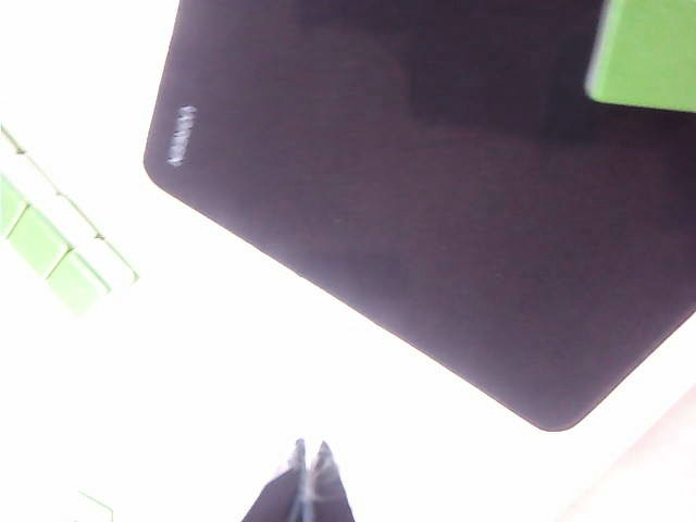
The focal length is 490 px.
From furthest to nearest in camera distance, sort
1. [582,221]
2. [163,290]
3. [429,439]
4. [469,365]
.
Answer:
1. [163,290]
2. [429,439]
3. [469,365]
4. [582,221]

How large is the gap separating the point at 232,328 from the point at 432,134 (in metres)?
0.187

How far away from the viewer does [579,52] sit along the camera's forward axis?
0.198 m

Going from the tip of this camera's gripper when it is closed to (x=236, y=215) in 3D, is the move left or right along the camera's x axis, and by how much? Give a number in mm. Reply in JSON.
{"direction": "left", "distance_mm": 61}

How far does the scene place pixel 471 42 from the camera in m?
0.209

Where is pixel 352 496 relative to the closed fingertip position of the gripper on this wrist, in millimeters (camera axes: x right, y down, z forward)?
(6, 129, 260)

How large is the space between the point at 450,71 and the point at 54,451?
1.628 ft

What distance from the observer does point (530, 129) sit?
215mm

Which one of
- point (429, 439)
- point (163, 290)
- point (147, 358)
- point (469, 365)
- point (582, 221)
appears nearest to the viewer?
point (582, 221)

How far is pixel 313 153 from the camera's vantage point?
0.254 m

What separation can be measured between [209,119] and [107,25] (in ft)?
0.250

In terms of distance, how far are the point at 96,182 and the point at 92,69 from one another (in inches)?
2.78

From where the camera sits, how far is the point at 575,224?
22.5cm

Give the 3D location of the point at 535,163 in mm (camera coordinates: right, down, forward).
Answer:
(79, -44, 220)

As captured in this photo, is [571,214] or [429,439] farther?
[429,439]

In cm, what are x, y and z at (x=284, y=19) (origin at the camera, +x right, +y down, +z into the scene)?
(-3.4, -11.4, 23.2)

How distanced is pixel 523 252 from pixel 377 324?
92mm

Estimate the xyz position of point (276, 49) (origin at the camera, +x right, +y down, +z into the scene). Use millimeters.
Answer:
(-39, -103, 239)

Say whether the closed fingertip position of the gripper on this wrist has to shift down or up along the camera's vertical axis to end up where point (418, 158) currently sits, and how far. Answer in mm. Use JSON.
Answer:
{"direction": "up", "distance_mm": 88}

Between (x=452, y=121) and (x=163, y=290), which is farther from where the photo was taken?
(x=163, y=290)

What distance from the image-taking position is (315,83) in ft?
0.784

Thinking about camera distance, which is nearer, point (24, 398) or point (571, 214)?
point (571, 214)

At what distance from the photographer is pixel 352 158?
0.813ft

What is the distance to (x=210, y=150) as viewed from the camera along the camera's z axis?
0.275 metres

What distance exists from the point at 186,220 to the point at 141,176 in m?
0.037

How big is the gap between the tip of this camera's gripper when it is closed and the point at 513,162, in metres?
0.172

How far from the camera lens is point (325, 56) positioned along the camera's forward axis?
232 millimetres
